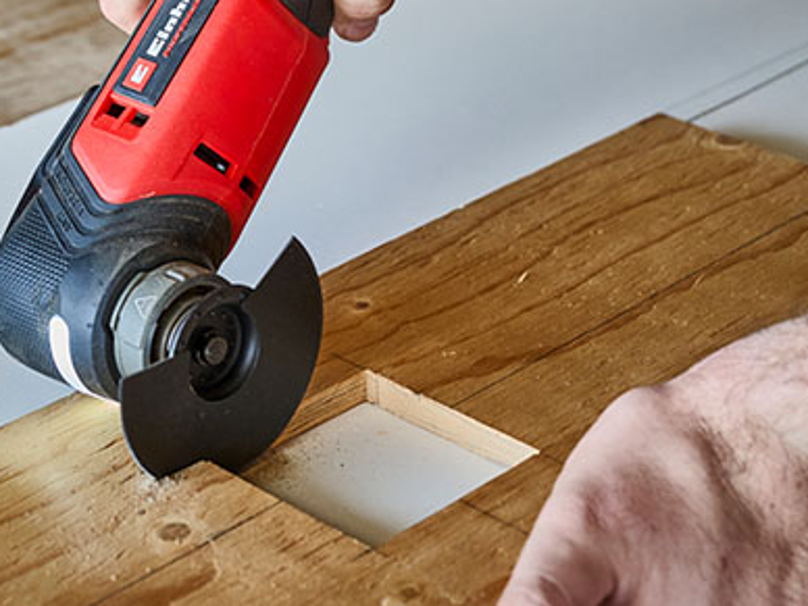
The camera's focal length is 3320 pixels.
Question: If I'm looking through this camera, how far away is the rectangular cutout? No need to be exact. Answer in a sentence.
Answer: It's 992mm away.

